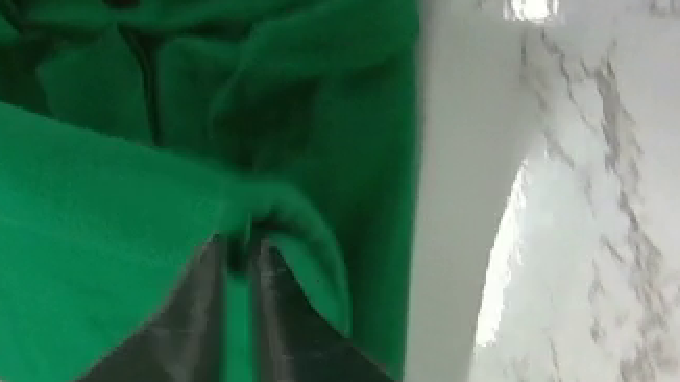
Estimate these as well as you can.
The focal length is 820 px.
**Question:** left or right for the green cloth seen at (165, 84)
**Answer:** Left.

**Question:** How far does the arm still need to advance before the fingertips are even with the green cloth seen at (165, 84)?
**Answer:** 4.5 inches.

